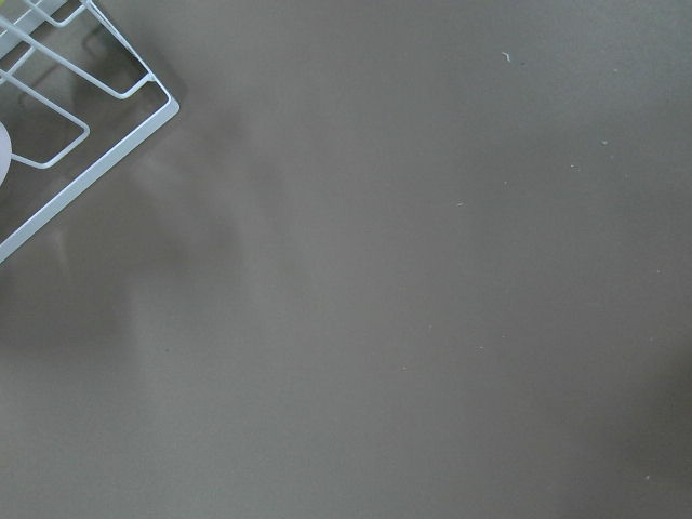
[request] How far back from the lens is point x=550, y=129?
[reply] approx. 12.8 inches
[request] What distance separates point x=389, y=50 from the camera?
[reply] approx. 13.5 inches
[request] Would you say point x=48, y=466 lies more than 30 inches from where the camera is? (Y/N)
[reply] N
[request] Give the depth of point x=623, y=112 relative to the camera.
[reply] approx. 12.6 inches
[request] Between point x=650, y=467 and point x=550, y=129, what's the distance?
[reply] approx. 8.4 inches
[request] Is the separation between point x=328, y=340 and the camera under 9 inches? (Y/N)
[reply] N
